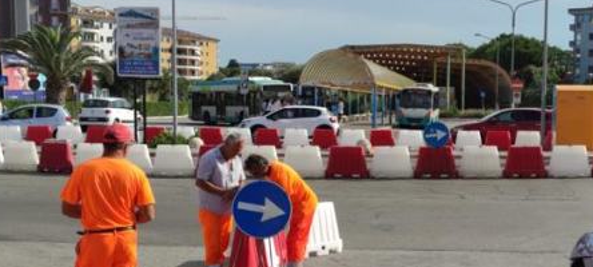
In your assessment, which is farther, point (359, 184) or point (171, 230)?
point (359, 184)

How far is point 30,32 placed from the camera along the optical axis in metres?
58.2

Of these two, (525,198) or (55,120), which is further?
(55,120)

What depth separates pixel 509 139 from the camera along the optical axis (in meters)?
24.4

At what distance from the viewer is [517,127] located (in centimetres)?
2777

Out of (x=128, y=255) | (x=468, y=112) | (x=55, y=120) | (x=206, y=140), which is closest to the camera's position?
(x=128, y=255)

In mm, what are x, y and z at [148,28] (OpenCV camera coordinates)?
(-4329, -3098, 25034)

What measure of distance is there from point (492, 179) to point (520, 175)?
75cm

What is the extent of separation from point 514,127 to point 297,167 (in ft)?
40.0

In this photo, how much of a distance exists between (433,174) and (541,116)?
33.6ft

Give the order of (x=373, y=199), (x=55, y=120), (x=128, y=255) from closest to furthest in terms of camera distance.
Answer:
1. (x=128, y=255)
2. (x=373, y=199)
3. (x=55, y=120)

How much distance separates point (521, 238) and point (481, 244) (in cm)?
79

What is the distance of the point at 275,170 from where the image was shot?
24.4 ft

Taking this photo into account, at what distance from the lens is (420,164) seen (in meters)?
18.2

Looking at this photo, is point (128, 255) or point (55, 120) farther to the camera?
point (55, 120)

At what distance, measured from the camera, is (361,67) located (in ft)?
172

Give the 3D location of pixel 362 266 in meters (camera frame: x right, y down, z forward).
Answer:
(0.72, 1.44, 8.79)

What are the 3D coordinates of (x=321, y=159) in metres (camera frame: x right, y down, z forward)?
(0.57, 0.59, 18.58)

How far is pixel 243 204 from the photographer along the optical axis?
704 cm

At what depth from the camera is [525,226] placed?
11.6 meters

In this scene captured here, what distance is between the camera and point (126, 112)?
38.7m

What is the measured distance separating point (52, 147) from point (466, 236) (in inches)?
472

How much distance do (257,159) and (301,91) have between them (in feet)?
189
